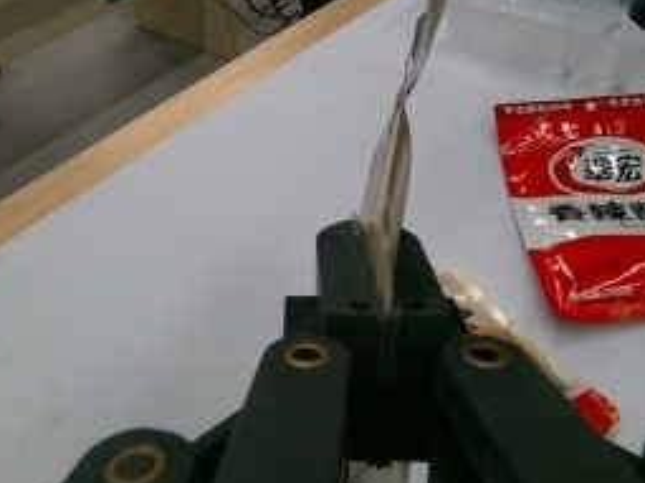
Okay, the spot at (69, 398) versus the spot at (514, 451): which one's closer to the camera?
spot at (514, 451)
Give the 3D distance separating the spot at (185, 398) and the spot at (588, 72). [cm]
45.4
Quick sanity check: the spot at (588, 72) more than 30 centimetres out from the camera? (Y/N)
Y.
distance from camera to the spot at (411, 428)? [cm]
8.5
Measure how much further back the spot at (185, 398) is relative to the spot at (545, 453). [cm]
27.8
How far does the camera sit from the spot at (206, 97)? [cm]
60.4
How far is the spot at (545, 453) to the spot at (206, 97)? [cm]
59.8
